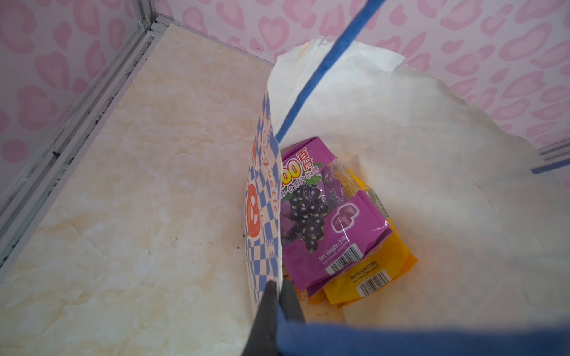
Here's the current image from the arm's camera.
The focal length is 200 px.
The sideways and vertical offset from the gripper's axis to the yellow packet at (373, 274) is 5.0 inches to the right and 5.4 inches down.
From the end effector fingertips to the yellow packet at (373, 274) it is 8.7 inches.
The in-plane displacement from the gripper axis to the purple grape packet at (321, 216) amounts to 2.2 inches to the right and 2.6 inches down.
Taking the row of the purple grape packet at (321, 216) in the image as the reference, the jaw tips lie below it.
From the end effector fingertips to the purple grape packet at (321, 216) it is 6.6 inches.
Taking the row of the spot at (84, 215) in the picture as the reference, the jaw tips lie below it.
